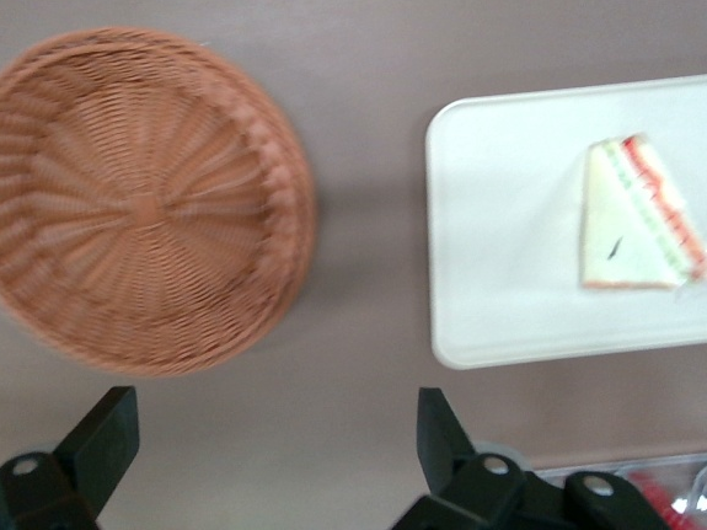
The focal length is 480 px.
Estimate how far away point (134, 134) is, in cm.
41.3
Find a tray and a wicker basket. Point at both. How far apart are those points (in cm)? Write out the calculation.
Tray: at (505, 155), depth ≈ 44.2 cm
Wicker basket: at (137, 213), depth ≈ 43.3 cm
Difference across the image ≈ 34.4 cm
Depth difference = 44.2 - 43.3 = 0.9 cm
Total distance = √(difference across the image² + depth difference²) = √(34.4² + 0.9²) = 34.4 cm
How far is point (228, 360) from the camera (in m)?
0.491
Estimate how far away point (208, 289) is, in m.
0.454
